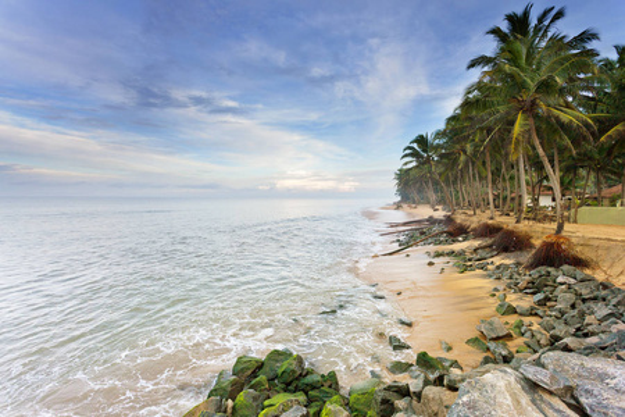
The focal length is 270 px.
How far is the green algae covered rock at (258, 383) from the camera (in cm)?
473.8
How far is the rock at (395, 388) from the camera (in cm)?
391.2
